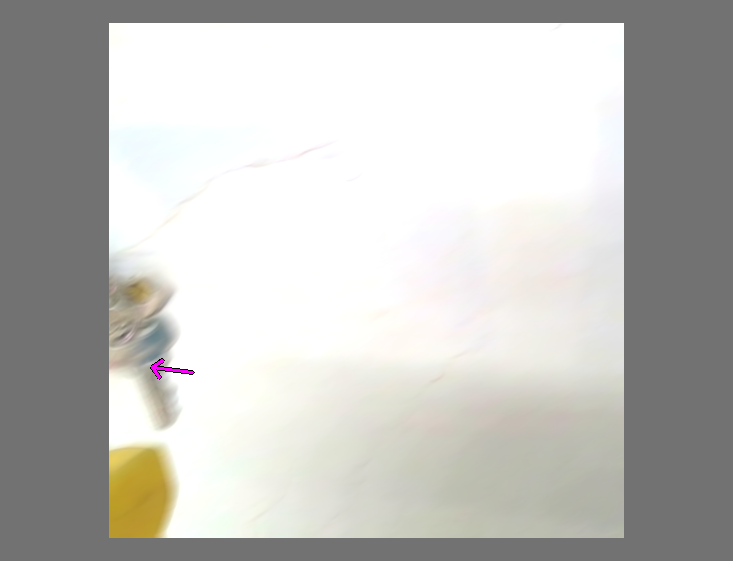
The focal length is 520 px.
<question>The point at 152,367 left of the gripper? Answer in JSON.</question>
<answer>{"value": true}</answer>
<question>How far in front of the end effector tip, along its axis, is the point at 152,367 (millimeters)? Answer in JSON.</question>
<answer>{"value_mm": 98}</answer>
